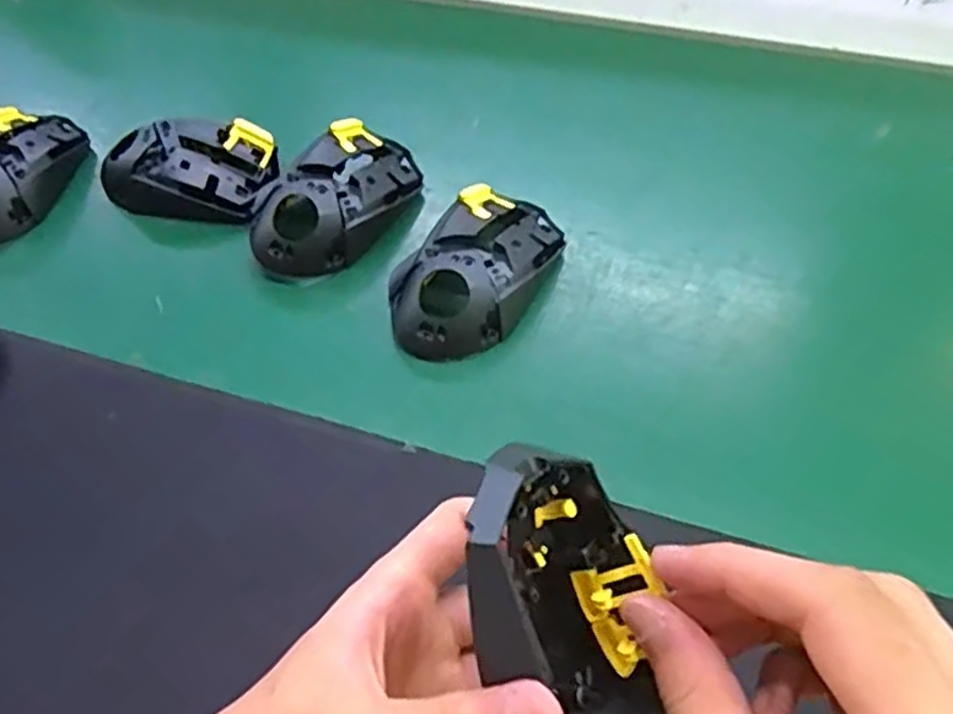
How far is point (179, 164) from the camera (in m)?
0.479
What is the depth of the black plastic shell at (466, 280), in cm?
42.3
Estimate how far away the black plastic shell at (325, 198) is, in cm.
46.1
